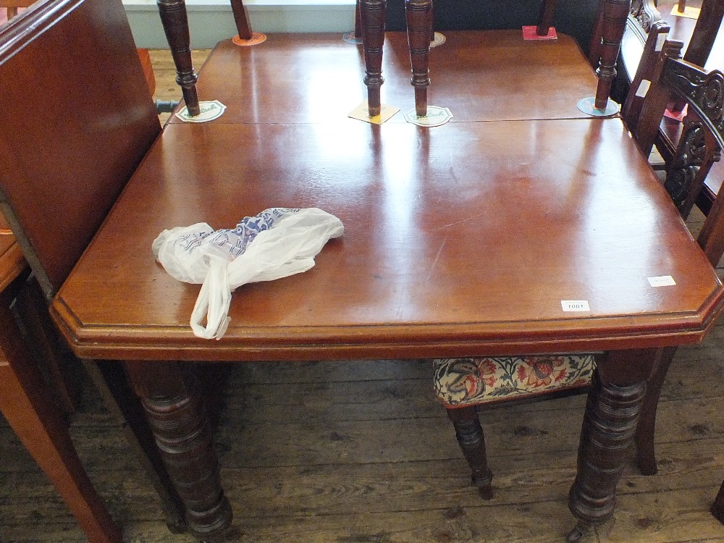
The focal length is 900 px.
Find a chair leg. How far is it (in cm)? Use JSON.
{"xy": [650, 413], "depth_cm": 204.2}
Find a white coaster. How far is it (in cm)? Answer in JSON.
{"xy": [205, 113], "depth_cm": 211.4}
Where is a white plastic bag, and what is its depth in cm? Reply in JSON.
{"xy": [242, 257], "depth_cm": 158.4}
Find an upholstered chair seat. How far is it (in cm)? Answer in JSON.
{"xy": [501, 387], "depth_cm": 181.9}
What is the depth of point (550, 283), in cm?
158.0
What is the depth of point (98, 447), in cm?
225.9
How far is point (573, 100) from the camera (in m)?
2.108
